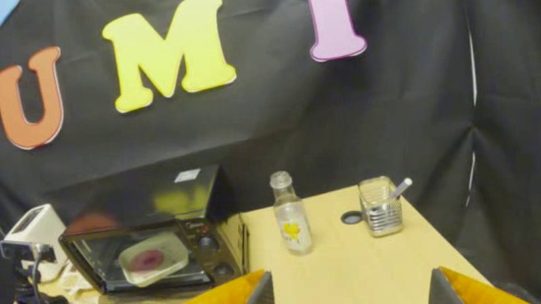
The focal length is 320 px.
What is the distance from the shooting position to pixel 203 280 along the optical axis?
0.571 meters

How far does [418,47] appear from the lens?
33.03 inches

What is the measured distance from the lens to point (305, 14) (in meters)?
0.830

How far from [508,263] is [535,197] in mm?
326

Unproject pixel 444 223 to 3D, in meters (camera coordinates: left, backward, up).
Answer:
(-0.625, -0.996, -0.302)

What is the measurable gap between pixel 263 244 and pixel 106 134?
0.624 meters

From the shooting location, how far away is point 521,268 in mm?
727

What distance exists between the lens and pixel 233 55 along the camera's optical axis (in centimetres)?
86.3

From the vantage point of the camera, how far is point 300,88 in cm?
88.1

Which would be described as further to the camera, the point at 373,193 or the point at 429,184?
the point at 429,184

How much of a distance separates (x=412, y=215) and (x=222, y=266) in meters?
0.439

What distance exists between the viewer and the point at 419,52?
2.767 feet

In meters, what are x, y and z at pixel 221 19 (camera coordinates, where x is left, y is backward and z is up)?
(0.160, -0.838, 0.432)

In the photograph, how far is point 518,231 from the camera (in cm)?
73.8

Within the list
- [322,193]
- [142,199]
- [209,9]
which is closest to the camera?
[142,199]

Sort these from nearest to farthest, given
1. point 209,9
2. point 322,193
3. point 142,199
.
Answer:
1. point 142,199
2. point 209,9
3. point 322,193

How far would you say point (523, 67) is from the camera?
0.625m

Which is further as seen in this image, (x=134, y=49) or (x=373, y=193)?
(x=134, y=49)

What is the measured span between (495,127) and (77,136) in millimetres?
1350

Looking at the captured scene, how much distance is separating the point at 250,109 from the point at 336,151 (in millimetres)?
291

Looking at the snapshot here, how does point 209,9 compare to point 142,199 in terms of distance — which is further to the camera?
point 209,9

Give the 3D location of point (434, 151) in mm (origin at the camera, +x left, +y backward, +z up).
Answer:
(-528, -918, 3)

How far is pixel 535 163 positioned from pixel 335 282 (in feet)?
2.234
